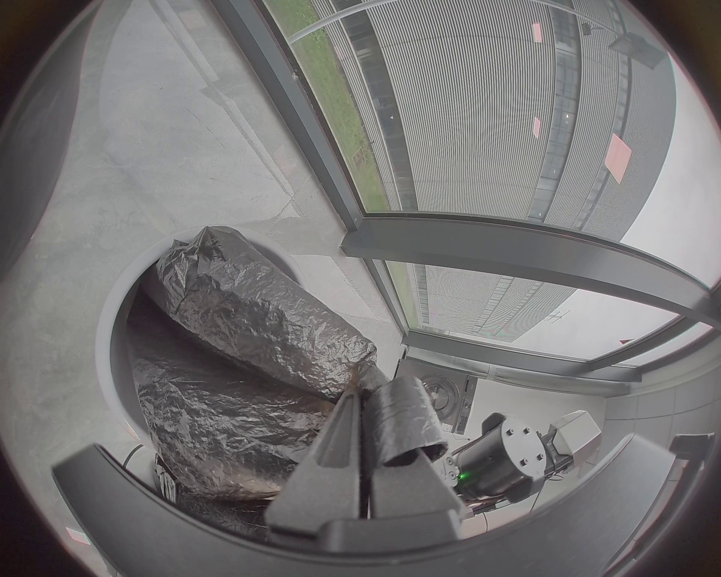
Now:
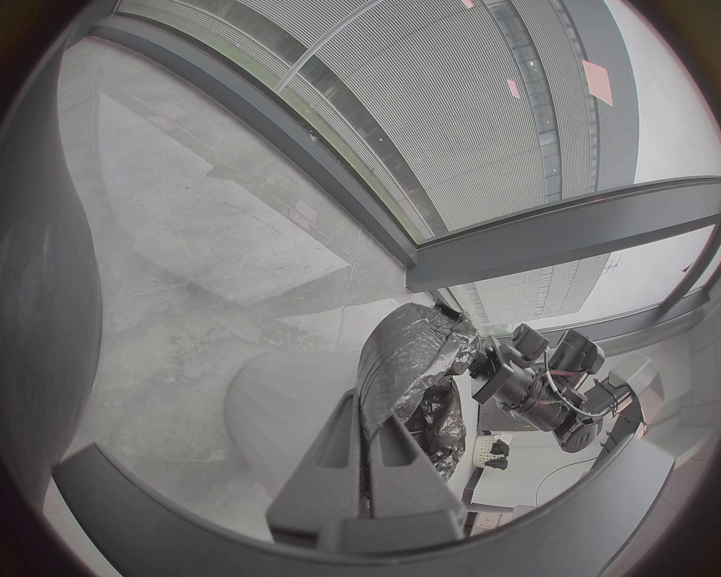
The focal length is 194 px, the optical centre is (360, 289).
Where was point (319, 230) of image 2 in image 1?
[265, 159]
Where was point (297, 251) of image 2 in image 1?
[235, 170]
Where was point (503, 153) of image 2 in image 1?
[468, 150]
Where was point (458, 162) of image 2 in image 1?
[422, 144]
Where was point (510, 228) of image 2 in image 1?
[454, 225]
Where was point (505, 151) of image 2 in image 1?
[471, 149]
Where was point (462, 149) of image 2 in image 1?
[430, 132]
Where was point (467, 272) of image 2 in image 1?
[398, 250]
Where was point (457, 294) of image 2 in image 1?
[398, 279]
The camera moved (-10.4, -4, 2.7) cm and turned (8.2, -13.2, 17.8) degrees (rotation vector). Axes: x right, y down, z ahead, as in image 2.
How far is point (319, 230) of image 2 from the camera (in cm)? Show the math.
In image 1: (265, 159)
Lens distortion: too large to triangulate
Depth ≈ 41.9 cm
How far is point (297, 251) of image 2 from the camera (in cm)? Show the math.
In image 1: (235, 170)
Lens distortion: too large to triangulate
Depth ≈ 36.4 cm
